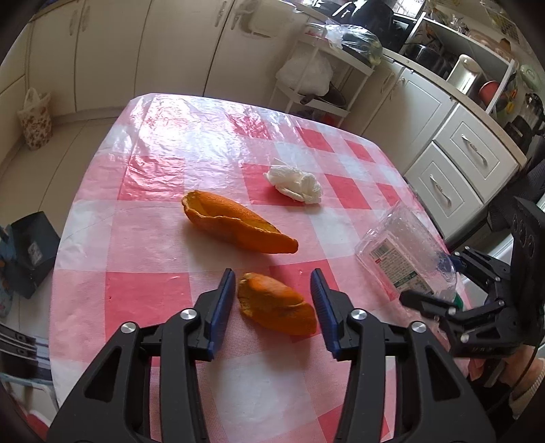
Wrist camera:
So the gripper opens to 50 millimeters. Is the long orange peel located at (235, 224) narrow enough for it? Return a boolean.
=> True
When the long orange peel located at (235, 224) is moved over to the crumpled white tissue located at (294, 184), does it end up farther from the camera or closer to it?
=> farther
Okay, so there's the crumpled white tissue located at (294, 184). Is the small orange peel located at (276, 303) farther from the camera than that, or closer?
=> closer
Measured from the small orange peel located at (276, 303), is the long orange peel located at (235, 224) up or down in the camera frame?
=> up
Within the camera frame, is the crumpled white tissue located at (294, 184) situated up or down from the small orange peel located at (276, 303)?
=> up
